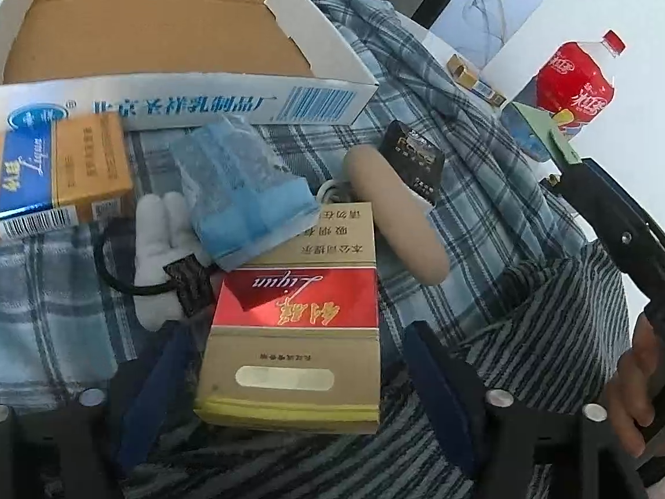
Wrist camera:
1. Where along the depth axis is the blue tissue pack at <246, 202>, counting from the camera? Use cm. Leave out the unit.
11.7
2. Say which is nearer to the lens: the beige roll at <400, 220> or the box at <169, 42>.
beige roll
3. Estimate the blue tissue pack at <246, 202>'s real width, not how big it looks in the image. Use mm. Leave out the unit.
38
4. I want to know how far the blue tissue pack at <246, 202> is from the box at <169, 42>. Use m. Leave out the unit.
0.179
